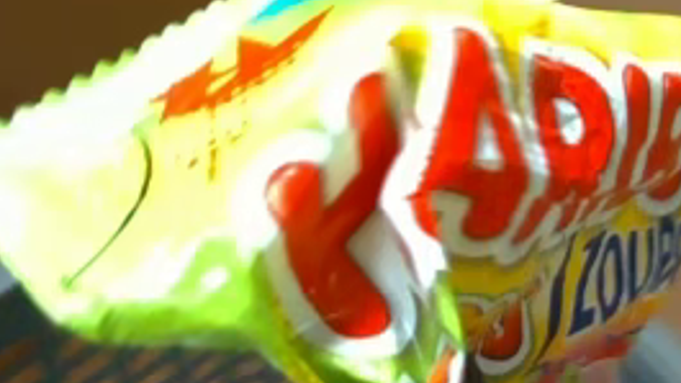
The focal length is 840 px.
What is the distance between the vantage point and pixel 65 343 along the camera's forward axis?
42.2 centimetres

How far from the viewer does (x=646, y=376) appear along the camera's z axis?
0.36 meters

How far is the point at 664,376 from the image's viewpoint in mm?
350

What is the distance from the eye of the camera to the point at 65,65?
66.6 cm

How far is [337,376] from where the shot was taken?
0.08m

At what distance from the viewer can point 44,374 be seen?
1.382 ft

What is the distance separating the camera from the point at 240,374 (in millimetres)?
562

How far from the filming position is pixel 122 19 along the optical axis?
0.69 meters
